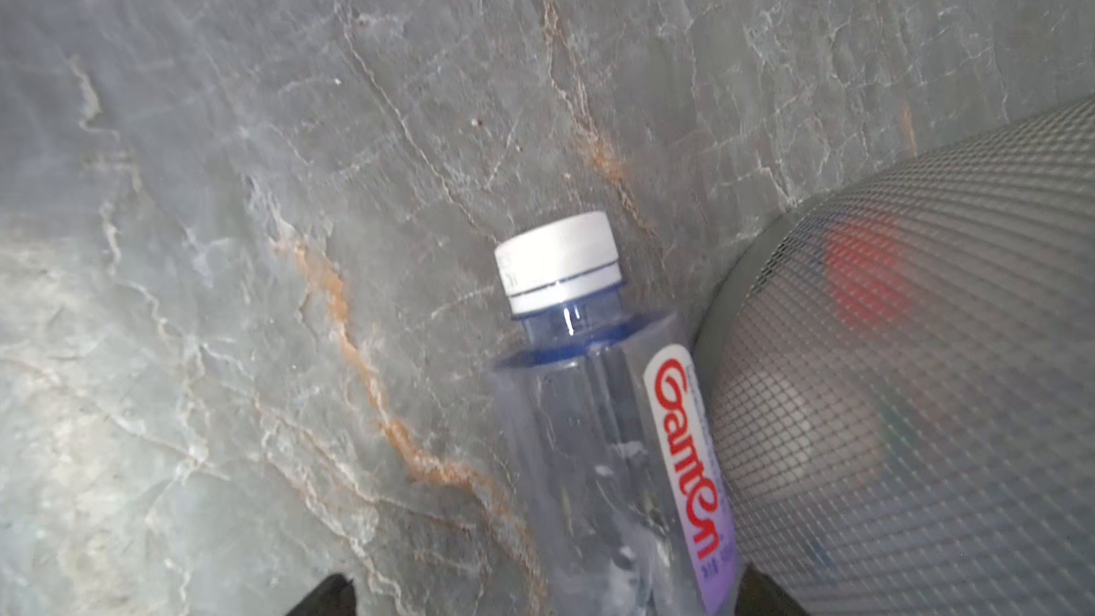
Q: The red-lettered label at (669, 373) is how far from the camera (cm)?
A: 10.7
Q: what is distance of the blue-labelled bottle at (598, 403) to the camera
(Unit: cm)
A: 10.7
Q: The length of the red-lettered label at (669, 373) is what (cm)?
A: 6.3
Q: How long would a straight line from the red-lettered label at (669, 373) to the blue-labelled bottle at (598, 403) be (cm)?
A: 1.8
